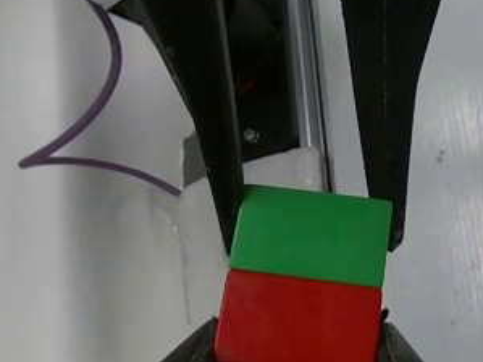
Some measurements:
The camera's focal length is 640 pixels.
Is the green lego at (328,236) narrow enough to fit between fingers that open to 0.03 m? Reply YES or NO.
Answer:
YES.
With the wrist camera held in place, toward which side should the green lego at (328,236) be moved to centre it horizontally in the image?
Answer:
Left.
